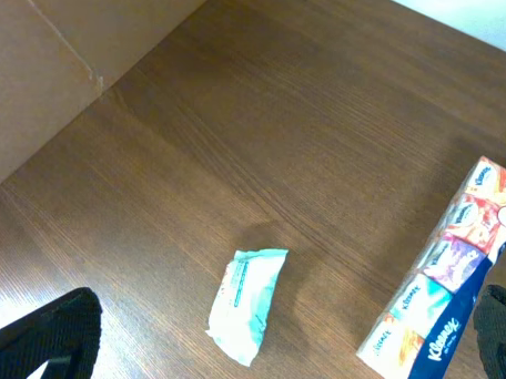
Query: Report the horizontal and vertical correction that brings the gripper in line with the long Kleenex tissue pack at <407, 347>.
Result: right by 0.103 m, down by 0.226 m
Query: Give me the side offset to the small white-and-teal wipes pack at <245, 294>, measured from the fingertips.
Result: left by 0.060 m
Query: How far does the hand have to reach forward to get level with the small white-and-teal wipes pack at <245, 294>?
Result: 0.225 m
Query: Quick check: fingertips to the long Kleenex tissue pack at <407, 347>, along the approach axis, how far?
Result: 0.170 m
